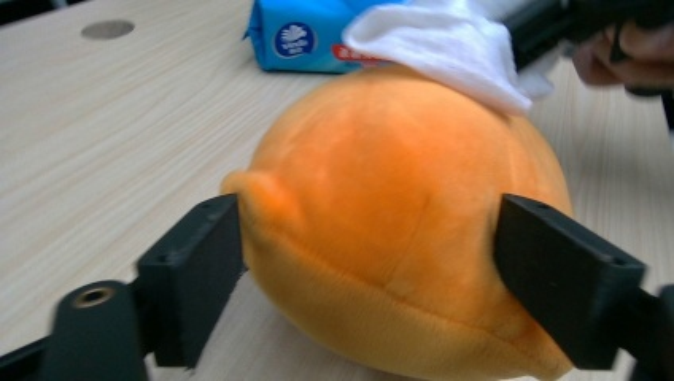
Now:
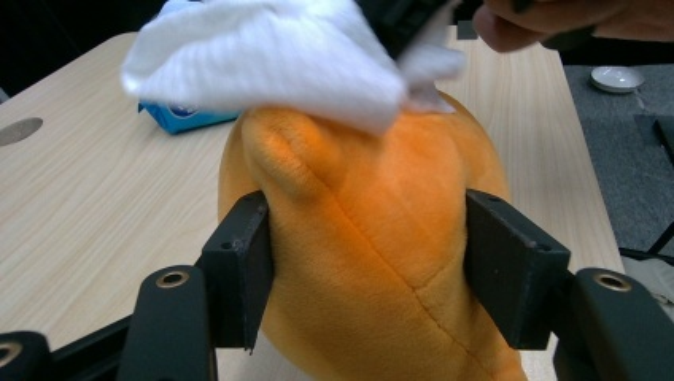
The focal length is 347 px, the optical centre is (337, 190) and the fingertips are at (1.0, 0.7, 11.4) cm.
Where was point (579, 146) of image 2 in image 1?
[670, 173]
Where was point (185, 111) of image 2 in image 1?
[287, 51]
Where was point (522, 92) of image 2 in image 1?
[619, 123]
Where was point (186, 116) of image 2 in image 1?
[287, 56]
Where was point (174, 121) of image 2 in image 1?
[272, 58]
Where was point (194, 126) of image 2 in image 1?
[290, 68]
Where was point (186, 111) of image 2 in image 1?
[288, 52]
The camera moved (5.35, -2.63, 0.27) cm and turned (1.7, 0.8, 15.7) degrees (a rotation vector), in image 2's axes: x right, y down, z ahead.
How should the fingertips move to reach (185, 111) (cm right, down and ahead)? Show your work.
Match in image 1: (287, 51)
Lens distortion: small
Without the rotation = (287, 51) rotated by (-1.7, -0.8, -15.7) degrees = (249, 81)
Shift in x = 249 - 185 = 64 px
Pixels from centre = 249 - 337 = -88 px
Depth = (focal length × move right - pixels from centre × move ahead) / shift = (347 × 5.35 - (-88) × 0.27) / 64 = (1856.45 - (-23.76)) / 64 = 1880.21 / 64 = 29.4 cm
Right of the camera ≈ -13.0 cm
Down from the camera ≈ -6.8 cm
Offset = (right, down, depth) - fingertips = (-13.0, -6.8, 29.4) - (1.0, 0.7, 11.4) = (-14.0, -7.5, 18.0) cm
Between the fingers? no
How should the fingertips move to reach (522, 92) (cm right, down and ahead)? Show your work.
Match in image 1: (619, 123)
Lens distortion: small
Without the rotation = (619, 123) rotated by (-1.7, -0.8, -15.7) degrees = (582, 63)
Shift in x = 582 - 522 = 60 px
Pixels from centre = 582 - 337 = 245 px
Depth = (focal length × move right - pixels from centre × move ahead) / shift = (347 × 5.35 - 245 × 0.27) / 60 = (1856.45 - 66.15) / 60 = 1790.3 / 60 = 29.8 cm
Right of the camera ≈ 16.1 cm
Down from the camera ≈ -8.5 cm
Offset = (right, down, depth) - fingertips = (16.1, -8.5, 29.8) - (1.0, 0.7, 11.4) = (15.1, -9.2, 18.4) cm
Between the fingers? no
